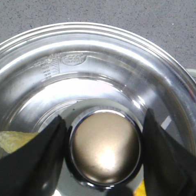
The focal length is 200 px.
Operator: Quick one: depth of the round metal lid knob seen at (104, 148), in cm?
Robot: About 10.4 centimetres
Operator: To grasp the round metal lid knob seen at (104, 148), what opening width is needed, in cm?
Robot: About 3.7 centimetres
